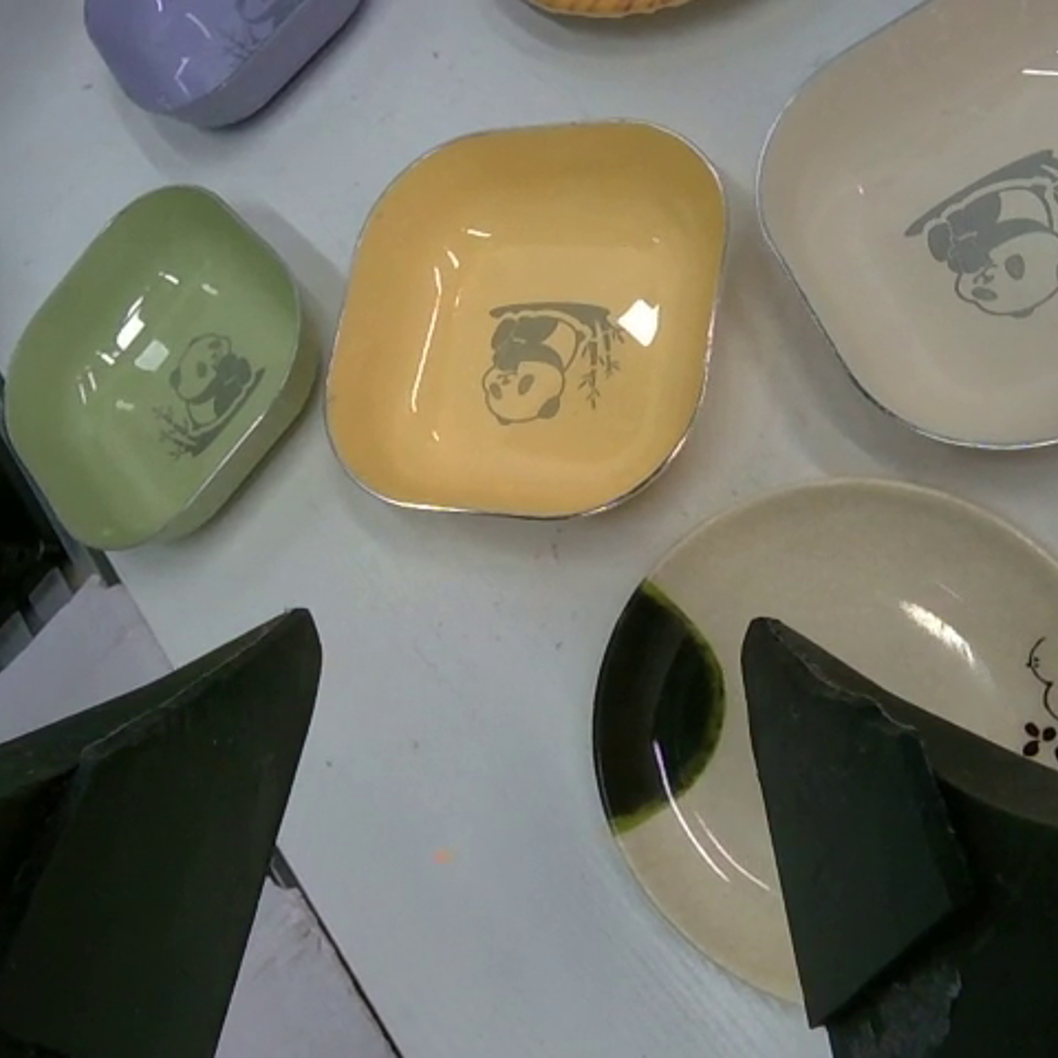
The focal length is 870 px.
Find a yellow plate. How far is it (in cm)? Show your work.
Location: (521, 232)
Edges: (498, 514), (552, 125)
Apparent span = √((552 − 498)² + (514 − 125)²) = 393 px
True span ≈ 14.0 cm
Depth = focal length × true span ÷ apparent span = 870 × 14.0 ÷ 393 = 31.0 cm
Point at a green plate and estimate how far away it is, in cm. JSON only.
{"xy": [122, 331], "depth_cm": 40.1}
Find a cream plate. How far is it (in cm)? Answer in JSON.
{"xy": [1050, 135], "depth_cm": 27.4}
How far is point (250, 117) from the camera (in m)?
0.415
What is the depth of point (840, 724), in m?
0.099
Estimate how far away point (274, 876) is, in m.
0.325
